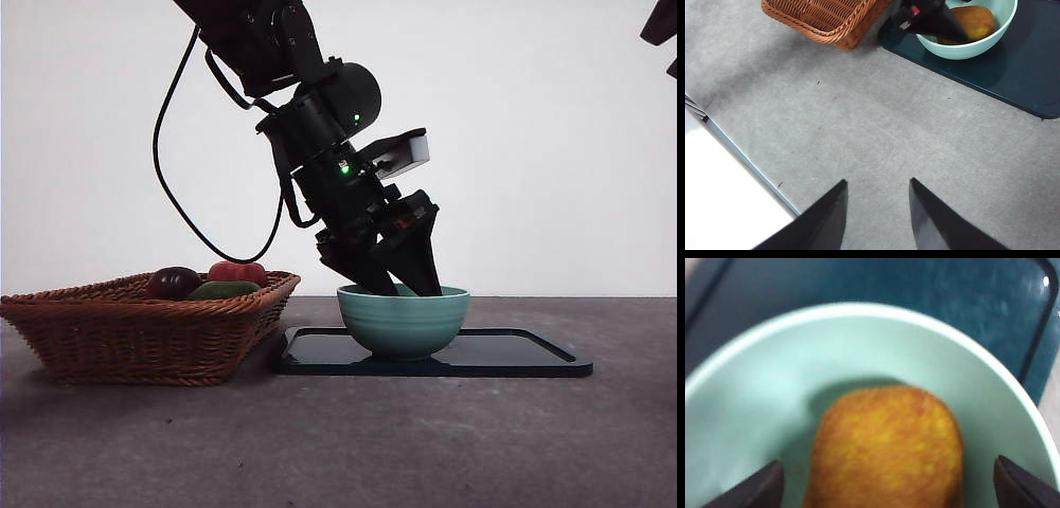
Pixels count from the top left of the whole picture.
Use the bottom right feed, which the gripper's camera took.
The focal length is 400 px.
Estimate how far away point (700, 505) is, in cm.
13.3
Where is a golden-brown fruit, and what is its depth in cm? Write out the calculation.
Pixel: (884, 483)
Edge pixels: (807, 484), (963, 484)
Apparent span = 963 - 807 = 156 px
Actual span: about 4.7 cm
Distance = focal length * actual span / apparent span = 400 * 4.7 / 156 = 12.1 cm
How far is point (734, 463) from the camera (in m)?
0.149
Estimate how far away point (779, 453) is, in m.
0.164
